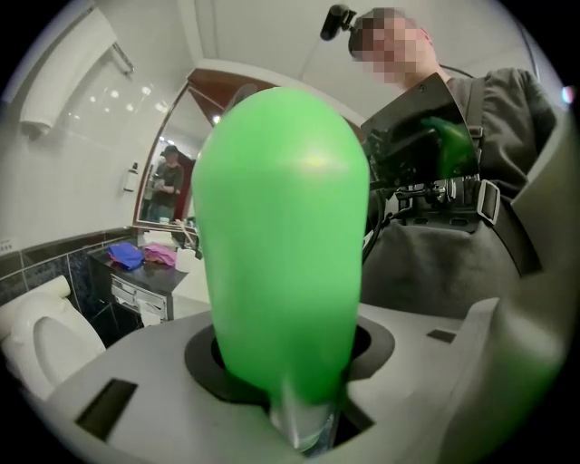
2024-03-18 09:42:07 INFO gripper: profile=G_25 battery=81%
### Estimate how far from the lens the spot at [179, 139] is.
I'd estimate 1.644 m.

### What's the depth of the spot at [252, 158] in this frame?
That's 0.042 m.

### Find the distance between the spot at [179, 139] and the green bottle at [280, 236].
Roughly 2.800 m.

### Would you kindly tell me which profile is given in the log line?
G_25

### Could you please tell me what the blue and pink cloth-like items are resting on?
They are resting on the dark counter.

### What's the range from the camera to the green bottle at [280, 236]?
The green bottle at [280, 236] sits about 0.044 m away.

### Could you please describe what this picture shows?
A rounded green bottle-like object stands upright close to the camera in a bathroom, with a toilet, a counter and a mirror on the left and a person in dark clothes with a blurred face on the right.

